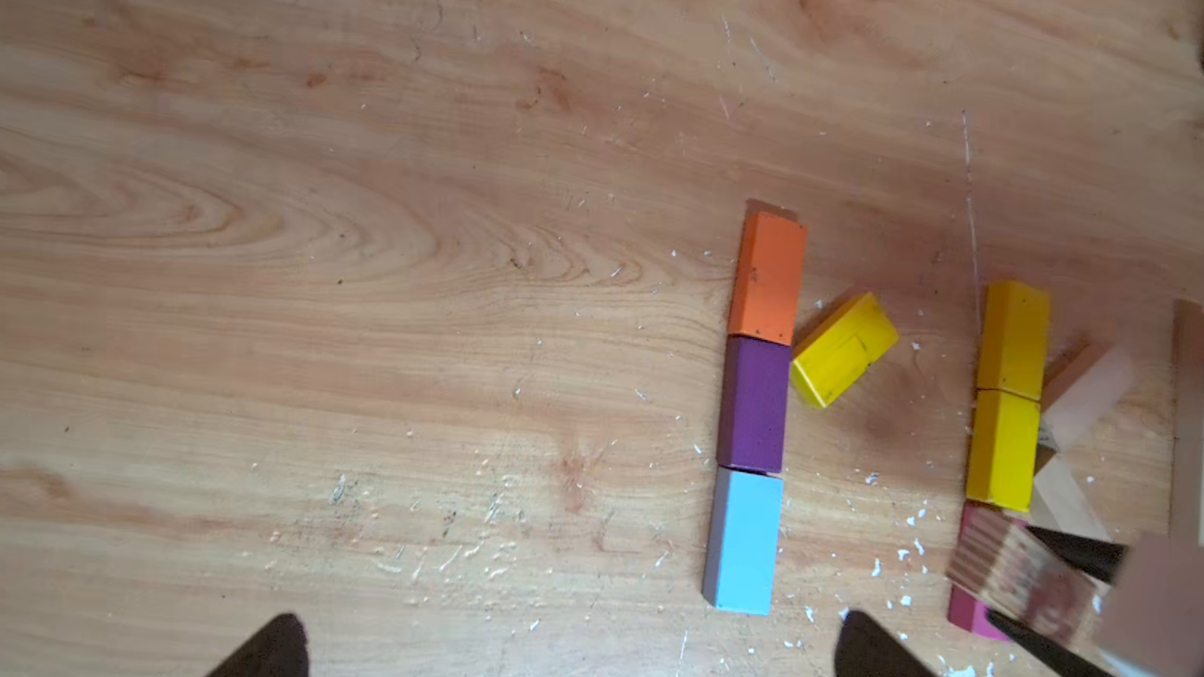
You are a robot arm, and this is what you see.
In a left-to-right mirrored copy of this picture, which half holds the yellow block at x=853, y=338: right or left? left
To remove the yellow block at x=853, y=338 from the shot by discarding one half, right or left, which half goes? right
